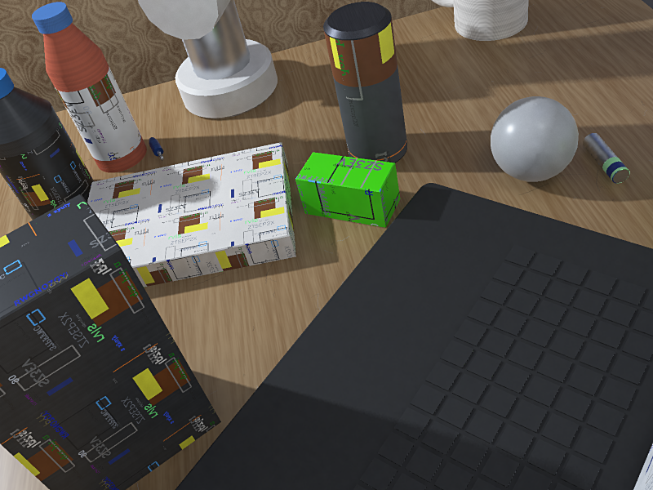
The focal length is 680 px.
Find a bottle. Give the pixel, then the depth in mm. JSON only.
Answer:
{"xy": [89, 91], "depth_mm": 607}

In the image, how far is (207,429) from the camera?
0.446m

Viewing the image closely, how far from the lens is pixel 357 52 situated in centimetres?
51.5

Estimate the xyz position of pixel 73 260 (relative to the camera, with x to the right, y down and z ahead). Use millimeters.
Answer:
(-123, 8, 332)

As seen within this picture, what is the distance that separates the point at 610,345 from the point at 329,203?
0.238 m

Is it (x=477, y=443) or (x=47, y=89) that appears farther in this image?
(x=47, y=89)

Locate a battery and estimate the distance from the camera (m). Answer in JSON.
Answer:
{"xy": [606, 158], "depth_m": 0.539}

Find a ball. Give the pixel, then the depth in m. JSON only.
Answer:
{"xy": [534, 139], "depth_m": 0.508}

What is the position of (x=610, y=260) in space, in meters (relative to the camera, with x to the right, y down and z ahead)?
(0.196, 0.010, 0.470)

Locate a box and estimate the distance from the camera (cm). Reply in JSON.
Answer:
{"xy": [201, 215], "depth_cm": 56.2}

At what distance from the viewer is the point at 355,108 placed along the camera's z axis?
0.554 metres

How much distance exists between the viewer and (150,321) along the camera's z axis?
1.207 ft

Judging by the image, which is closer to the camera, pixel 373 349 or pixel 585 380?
pixel 585 380

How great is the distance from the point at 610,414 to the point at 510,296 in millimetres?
102

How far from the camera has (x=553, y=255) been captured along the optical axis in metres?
0.482

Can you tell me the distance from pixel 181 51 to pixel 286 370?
705 millimetres

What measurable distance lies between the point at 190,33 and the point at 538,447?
1.553ft

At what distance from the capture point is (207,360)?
48.9 cm

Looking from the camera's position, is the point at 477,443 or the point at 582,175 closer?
the point at 477,443

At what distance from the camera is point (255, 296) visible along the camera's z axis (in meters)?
0.523

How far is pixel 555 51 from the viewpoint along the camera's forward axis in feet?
2.217
